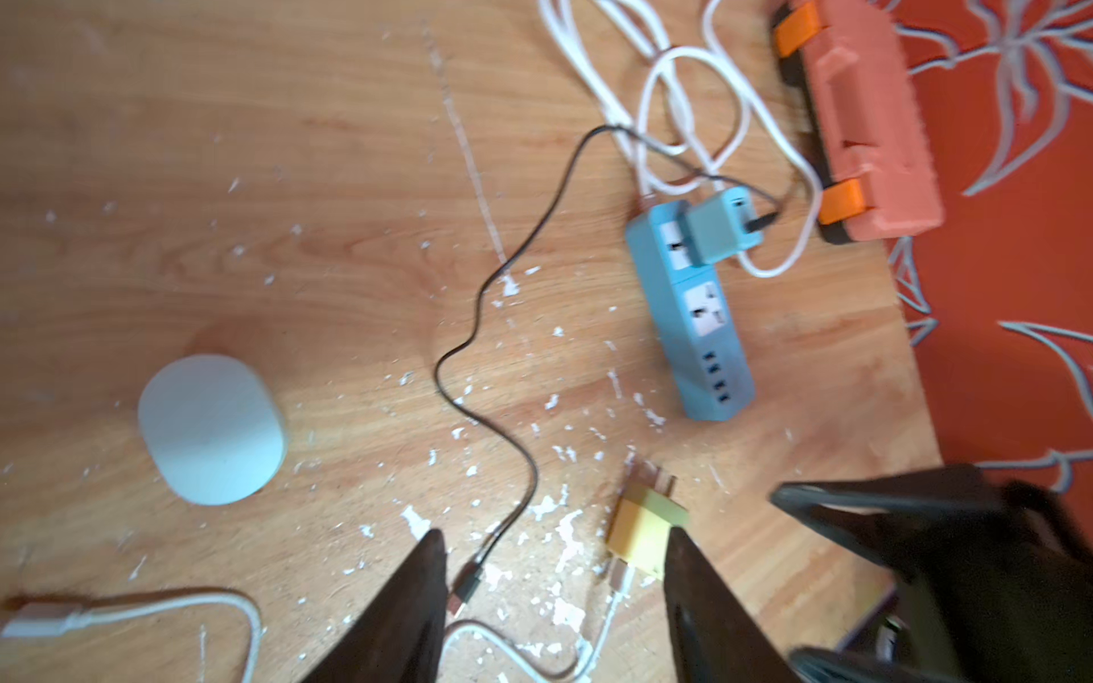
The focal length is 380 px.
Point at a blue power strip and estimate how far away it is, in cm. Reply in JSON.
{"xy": [681, 286], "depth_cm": 28.2}
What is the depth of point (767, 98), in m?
0.428
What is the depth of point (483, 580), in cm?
21.8
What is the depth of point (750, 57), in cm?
42.3
